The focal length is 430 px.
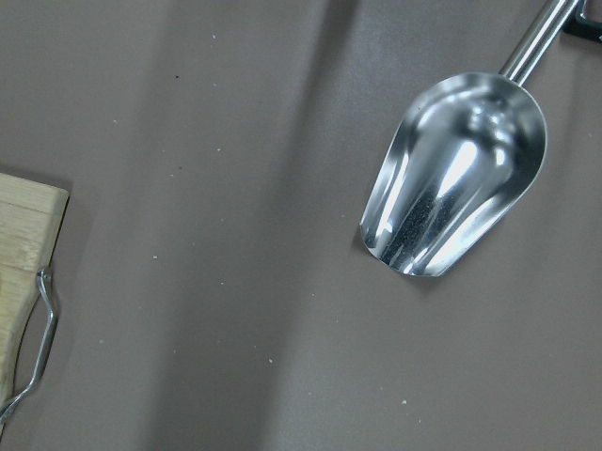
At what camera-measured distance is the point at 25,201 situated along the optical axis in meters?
0.324

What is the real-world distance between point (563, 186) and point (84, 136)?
37.5 centimetres

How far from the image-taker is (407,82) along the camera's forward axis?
342mm

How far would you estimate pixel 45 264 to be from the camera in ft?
1.083

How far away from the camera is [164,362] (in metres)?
0.329

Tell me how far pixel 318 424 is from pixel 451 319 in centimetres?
12.6

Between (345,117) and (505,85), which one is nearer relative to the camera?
(505,85)

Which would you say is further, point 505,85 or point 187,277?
point 187,277

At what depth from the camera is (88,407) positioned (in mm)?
328

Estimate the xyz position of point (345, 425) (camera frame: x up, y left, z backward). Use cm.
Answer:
(-14.9, -3.2, -32.2)

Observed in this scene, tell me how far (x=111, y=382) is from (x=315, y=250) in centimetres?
18.4

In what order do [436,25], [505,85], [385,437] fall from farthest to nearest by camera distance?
1. [436,25]
2. [385,437]
3. [505,85]

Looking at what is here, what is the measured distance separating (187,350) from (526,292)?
0.259m

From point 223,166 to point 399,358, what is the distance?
0.198 m

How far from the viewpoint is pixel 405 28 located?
345 millimetres

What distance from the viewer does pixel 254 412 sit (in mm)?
325

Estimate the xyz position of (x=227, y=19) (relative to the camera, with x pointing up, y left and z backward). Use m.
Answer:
(0.165, 0.060, -0.349)

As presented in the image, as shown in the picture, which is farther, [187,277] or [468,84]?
[187,277]

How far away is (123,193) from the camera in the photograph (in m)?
0.340

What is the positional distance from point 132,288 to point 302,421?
16.3cm

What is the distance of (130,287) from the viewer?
0.334 meters

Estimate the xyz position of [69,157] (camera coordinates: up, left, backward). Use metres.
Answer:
(0.053, 0.184, -0.343)

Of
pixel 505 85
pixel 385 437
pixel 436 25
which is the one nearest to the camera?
pixel 505 85
